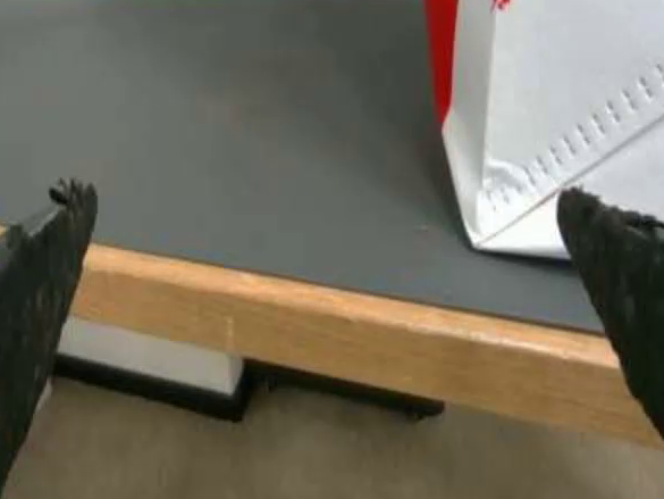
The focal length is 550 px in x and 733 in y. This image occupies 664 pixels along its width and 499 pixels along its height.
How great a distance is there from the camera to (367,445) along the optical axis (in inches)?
46.05

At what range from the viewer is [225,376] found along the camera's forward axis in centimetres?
119.7

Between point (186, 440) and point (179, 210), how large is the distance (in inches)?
39.67

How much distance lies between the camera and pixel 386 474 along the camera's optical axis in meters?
1.122

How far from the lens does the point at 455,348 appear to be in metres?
0.218

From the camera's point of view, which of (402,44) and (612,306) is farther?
(402,44)

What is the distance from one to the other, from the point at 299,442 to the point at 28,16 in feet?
2.766

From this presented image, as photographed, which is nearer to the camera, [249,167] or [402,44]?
[249,167]

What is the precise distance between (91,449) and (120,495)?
0.129 m

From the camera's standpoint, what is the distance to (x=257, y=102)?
34.8 cm

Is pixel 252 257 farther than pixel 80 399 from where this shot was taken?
No

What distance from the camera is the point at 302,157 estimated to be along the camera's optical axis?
29.5 cm

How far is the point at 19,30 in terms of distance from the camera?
48.6 cm

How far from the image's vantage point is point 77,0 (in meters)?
0.560

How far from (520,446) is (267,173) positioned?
1.027m

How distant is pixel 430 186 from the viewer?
10.76 inches

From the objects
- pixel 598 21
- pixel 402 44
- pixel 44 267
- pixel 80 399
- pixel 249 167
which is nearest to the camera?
pixel 44 267

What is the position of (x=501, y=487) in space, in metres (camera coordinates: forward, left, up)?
(1.105, -0.316, -0.336)

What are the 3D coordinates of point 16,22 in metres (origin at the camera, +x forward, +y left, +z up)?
(0.507, 0.311, 0.168)

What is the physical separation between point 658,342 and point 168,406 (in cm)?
125.4

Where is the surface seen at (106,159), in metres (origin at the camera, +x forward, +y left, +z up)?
(0.298, 0.127, 0.038)

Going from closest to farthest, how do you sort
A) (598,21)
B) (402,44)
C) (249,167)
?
1. (598,21)
2. (249,167)
3. (402,44)

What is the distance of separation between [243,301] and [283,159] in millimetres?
83
